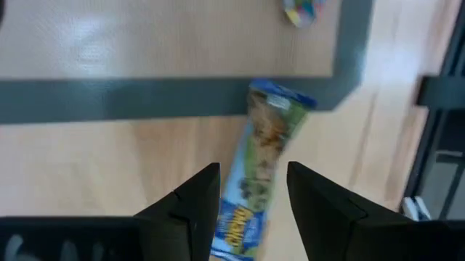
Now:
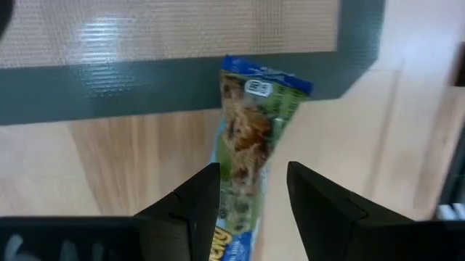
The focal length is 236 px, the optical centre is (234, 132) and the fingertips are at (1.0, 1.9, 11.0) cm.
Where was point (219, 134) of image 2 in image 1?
[247, 134]
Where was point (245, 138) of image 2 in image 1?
[268, 137]
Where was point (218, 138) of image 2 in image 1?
[246, 136]
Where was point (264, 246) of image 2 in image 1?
[270, 227]
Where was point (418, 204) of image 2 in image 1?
[389, 197]
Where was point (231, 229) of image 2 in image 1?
[252, 207]
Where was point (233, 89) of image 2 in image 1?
[259, 101]
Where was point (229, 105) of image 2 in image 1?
[256, 113]
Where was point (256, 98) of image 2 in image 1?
[276, 109]
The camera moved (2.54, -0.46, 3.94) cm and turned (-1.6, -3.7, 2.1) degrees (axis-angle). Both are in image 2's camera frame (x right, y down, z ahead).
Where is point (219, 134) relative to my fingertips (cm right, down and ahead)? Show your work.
In image 1: (247, 134)
Lens distortion: small
Corrected for the turn = (247, 134) rotated by (1.6, 3.7, -2.1) degrees = (262, 127)
Parallax in x = 262 − 219 = 43 px
Pixels from centre = 262 − 234 = 28 px
Depth = (focal length × move right − pixels from centre × move ahead) ÷ parallax = (236 × 2.54 − 28 × 3.94) ÷ 43 = (599.44 − 110.32) ÷ 43 = 489.12 ÷ 43 = 11.4 cm
Right of the camera = (x − centre x) × depth ÷ focal length = (219 − 234) × 11.4 ÷ 236 = -0.7 cm
Down from the camera = (y − centre y) × depth ÷ focal length = (134 − 132) × 11.4 ÷ 236 = 0.1 cm
From the fingertips = (right, down, depth) − fingertips = (-0.7, 0.1, 11.4) − (1.0, 1.9, 11.0) = (-1.7, -1.8, 0.4) cm
Is that point where the fingertips would close? maybe
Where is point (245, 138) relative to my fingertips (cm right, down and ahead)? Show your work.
In image 1: (268, 137)
Lens distortion: small
Corrected for the turn = (268, 137) rotated by (1.6, 3.7, -2.1) degrees = (284, 129)
Parallax in x = 284 − 245 = 39 px
Pixels from centre = 284 − 234 = 50 px
Depth = (focal length × move right − pixels from centre × move ahead) ÷ parallax = (236 × 2.54 − 50 × 3.94) ÷ 39 = (599.44 − 197) ÷ 39 = 402.44 ÷ 39 = 10.3 cm
Right of the camera = (x − centre x) × depth ÷ focal length = (245 − 234) × 10.3 ÷ 236 = 0.5 cm
Down from the camera = (y − centre y) × depth ÷ focal length = (138 − 132) × 10.3 ÷ 236 = 0.3 cm
From the fingertips = (right, down, depth) − fingertips = (0.5, 0.3, 10.3) − (1.0, 1.9, 11.0) = (-0.5, -1.6, -0.7) cm
Is that point where the fingertips would close? maybe
